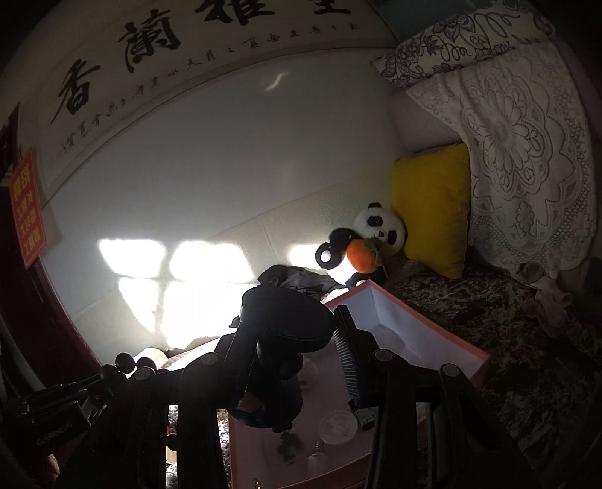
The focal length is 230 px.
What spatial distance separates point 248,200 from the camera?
716 millimetres

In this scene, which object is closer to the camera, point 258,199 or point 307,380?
point 307,380

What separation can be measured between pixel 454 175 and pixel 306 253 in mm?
536

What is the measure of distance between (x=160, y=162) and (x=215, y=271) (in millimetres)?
420

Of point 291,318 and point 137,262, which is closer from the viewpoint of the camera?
point 291,318

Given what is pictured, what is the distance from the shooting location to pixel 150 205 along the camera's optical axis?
2.135 ft

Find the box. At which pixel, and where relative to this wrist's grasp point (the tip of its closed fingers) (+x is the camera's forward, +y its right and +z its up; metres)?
(414, 331), offset (0.215, 0.202, -0.094)

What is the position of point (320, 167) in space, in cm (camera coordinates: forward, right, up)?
(73.3, 8.1, 29.6)

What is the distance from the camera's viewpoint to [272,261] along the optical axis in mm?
778

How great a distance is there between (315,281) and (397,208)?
37.4cm

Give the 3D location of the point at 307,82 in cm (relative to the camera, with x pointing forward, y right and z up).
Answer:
(64.6, 4.1, 61.1)

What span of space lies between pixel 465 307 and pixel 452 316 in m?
0.045

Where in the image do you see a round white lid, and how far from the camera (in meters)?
(337, 423), 0.287 meters

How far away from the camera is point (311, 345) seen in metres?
0.095

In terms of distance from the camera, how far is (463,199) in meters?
0.462

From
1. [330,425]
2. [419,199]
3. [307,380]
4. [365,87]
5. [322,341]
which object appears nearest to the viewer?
[322,341]

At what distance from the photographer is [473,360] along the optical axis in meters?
0.207

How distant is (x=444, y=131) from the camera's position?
0.480 metres

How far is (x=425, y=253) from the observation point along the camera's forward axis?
1.951 ft
